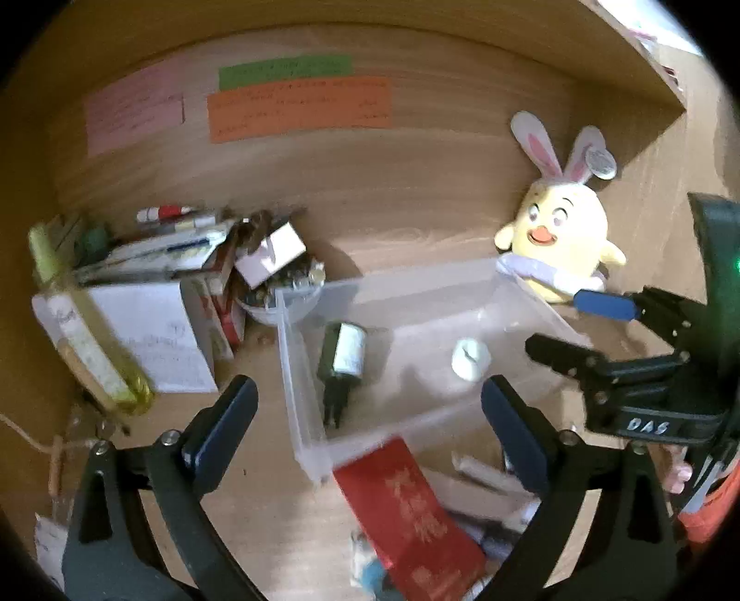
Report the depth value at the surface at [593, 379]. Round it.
approximately 0.10 m
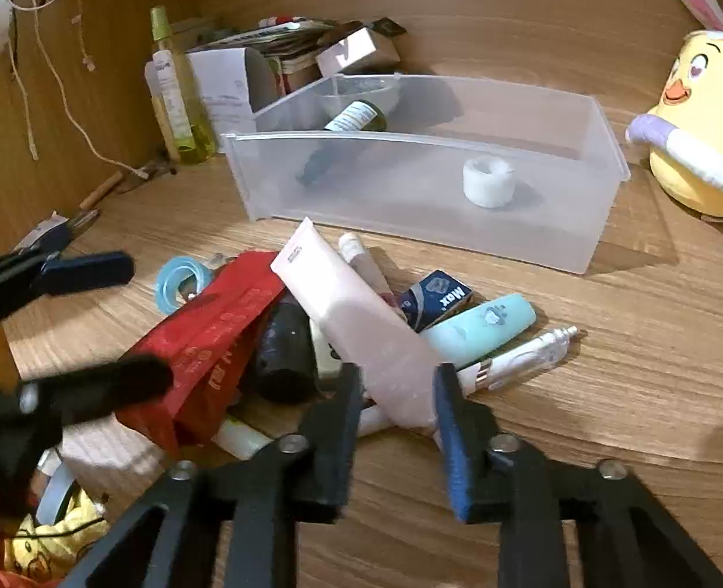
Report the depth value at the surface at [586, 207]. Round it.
approximately 0.16 m
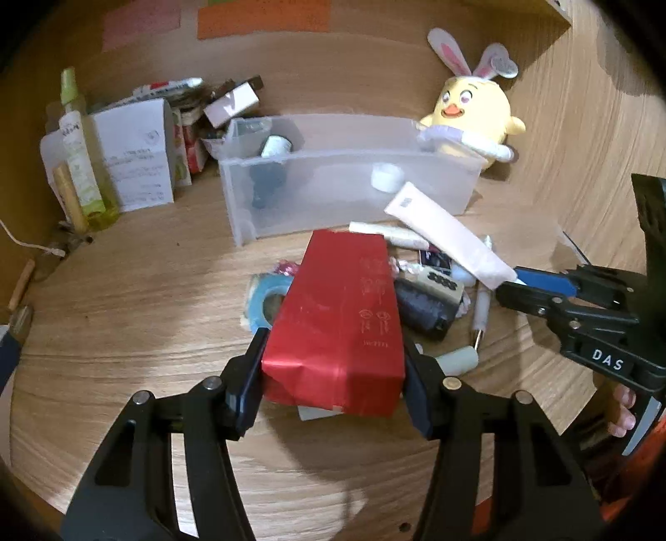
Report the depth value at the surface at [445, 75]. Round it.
approximately 0.36 m
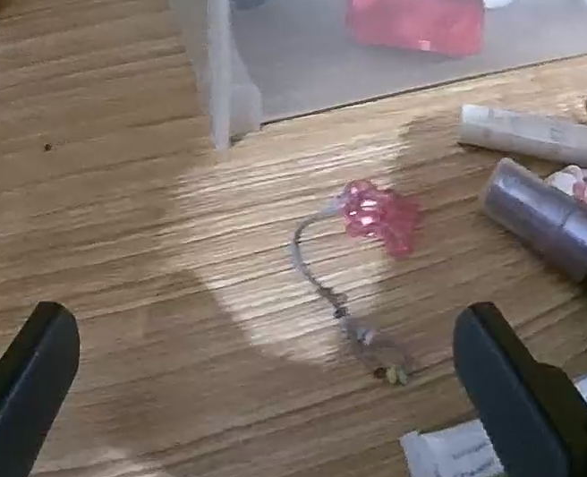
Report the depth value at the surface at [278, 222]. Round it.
approximately 0.18 m
